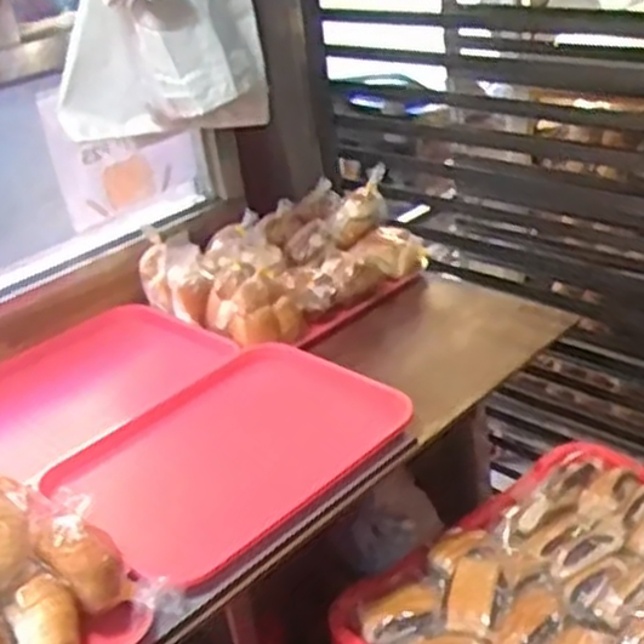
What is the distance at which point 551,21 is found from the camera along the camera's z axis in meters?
2.089

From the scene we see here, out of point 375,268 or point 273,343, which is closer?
point 273,343

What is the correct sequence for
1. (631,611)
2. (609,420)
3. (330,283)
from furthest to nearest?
(609,420), (330,283), (631,611)

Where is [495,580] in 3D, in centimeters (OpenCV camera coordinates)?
(21.4, 31.9, 118.3)

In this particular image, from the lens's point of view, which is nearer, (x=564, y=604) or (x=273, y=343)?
(x=564, y=604)

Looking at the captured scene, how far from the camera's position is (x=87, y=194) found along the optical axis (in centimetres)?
154.0

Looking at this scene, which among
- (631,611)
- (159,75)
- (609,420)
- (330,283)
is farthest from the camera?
(609,420)

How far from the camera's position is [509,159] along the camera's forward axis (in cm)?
193.2

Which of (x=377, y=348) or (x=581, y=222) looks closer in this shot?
(x=377, y=348)

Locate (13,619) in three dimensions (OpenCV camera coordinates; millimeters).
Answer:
(-291, 281, 930)

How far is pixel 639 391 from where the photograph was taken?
2.059 m

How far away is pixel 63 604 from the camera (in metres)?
0.950

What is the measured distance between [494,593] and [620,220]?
0.927 m

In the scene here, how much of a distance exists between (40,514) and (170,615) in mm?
187

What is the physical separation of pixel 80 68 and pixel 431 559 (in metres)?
0.821

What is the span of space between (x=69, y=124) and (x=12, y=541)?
65.7 cm

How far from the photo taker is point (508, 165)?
6.415ft

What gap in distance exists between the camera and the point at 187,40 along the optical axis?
1.262 metres

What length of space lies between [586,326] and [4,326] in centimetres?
119.7

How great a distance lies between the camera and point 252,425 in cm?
129.5

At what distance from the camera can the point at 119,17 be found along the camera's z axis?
4.041 feet

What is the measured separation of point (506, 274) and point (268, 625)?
3.199 feet

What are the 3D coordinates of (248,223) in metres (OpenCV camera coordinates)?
(-0.121, -0.162, 1.570)
